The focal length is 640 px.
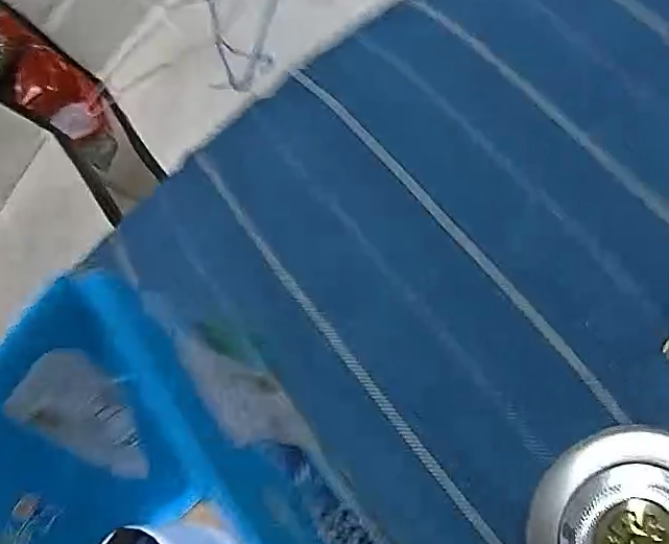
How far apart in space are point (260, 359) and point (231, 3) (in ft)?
2.23

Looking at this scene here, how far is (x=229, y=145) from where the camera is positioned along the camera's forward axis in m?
0.32

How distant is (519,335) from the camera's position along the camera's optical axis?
23.9 centimetres

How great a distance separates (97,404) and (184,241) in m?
0.12

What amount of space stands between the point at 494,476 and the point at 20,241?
849mm

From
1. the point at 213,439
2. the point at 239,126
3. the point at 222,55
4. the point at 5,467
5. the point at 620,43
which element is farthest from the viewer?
the point at 222,55

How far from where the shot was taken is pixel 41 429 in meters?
0.21

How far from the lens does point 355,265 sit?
0.28 meters

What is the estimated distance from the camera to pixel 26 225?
87.9 centimetres

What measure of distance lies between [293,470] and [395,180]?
135mm

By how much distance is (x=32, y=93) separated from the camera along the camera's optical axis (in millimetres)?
1371

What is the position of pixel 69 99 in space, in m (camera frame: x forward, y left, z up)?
(1.372, 0.624, 0.409)

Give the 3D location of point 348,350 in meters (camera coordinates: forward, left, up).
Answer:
(0.265, -0.006, -0.032)

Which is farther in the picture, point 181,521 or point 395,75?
point 395,75

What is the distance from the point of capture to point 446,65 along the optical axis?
0.937 ft

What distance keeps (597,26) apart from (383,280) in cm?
15.3

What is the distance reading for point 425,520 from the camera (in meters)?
0.23

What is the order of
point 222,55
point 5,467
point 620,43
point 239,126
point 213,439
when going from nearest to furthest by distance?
1. point 213,439
2. point 5,467
3. point 620,43
4. point 239,126
5. point 222,55

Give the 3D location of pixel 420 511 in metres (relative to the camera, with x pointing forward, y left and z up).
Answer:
(0.234, -0.032, -0.092)

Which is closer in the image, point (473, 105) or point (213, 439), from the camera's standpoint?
point (213, 439)

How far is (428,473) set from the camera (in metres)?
0.24

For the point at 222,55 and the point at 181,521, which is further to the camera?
the point at 222,55

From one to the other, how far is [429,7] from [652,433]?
227mm
